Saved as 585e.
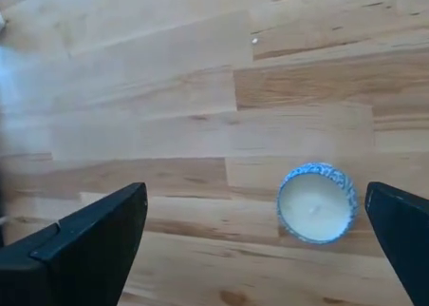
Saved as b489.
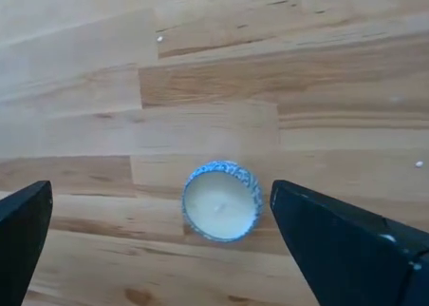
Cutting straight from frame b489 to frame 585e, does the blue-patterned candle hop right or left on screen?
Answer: right
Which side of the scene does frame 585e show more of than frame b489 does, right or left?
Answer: left
